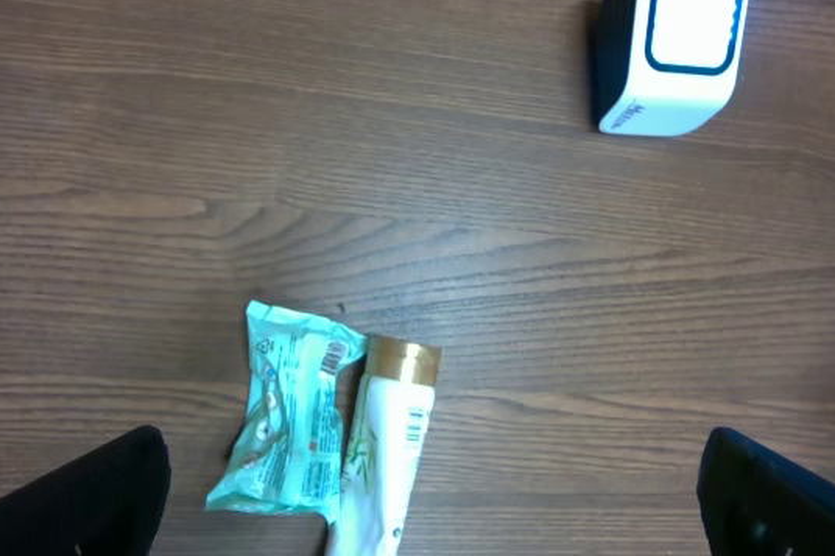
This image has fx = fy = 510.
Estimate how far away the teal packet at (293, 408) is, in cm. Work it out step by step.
Physical span ~ 12.4 cm
Edge pixels: (271, 512), (313, 314)
Apparent span = sqrt((313 - 271)**2 + (512 - 314)**2) = 202 px
Depth = focal length * physical span / apparent span = 510 * 12.4 / 202 = 31.3 cm
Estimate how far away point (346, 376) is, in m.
0.347
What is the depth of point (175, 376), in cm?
32.8
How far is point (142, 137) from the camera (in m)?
0.342
